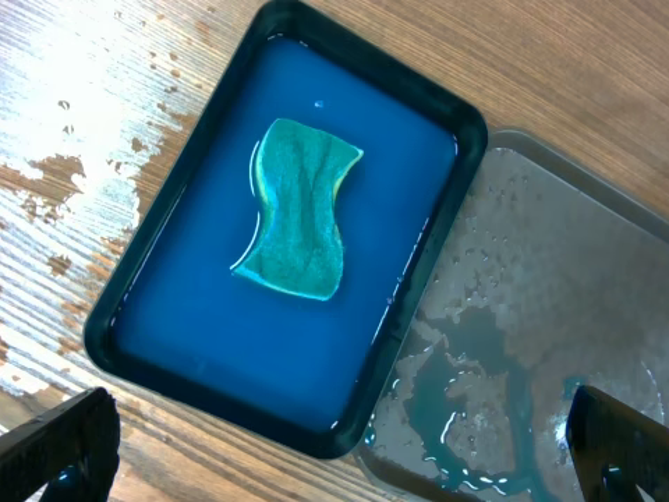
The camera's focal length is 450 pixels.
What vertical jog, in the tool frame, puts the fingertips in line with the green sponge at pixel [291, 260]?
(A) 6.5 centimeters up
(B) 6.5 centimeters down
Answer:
B
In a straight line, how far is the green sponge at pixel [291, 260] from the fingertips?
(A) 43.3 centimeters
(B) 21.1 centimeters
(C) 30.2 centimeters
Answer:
B
